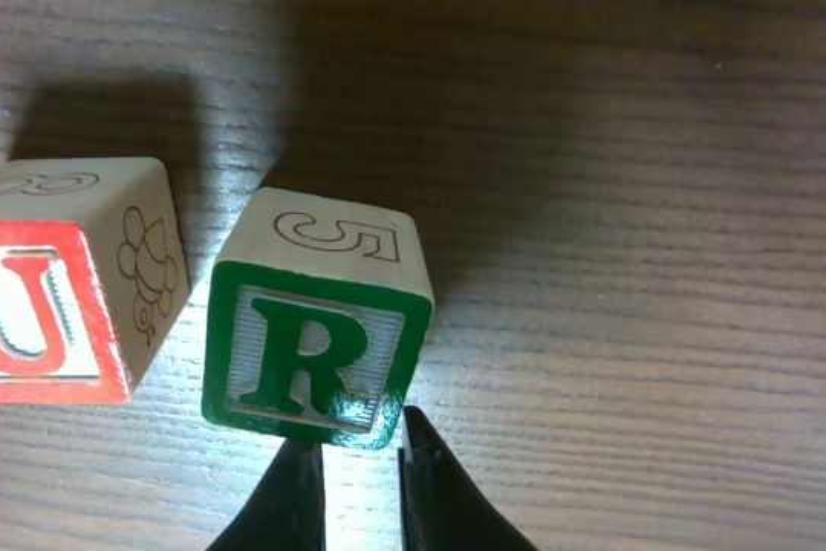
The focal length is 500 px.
### From the viewpoint of someone facing the lens, which side is the green-faced cube at (320, 306) on when compared to the red-faced cube at (28, 262), left or right?
(1) left
(2) right
1

### A person facing toward the camera: which side of the green-faced cube at (320, 306) is the red-faced cube at (28, 262) on for them, right or left?
(1) right
(2) left
1

